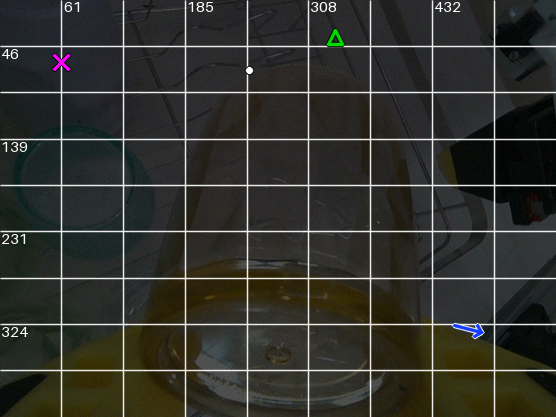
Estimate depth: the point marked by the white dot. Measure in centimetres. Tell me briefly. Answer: About 34.1cm.
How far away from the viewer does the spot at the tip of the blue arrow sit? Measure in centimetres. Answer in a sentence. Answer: It's roughly 41.6cm from the lens.
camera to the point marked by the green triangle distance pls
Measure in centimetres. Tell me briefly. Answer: Looks like 39.5cm.
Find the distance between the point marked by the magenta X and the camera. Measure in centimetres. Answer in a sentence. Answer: It's roughly 16.4cm from the lens.
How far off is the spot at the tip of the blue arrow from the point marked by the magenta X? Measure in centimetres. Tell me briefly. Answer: approx 48.9cm
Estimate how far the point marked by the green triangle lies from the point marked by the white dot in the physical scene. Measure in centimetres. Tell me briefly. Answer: Roughly 12.5cm in a straight line.
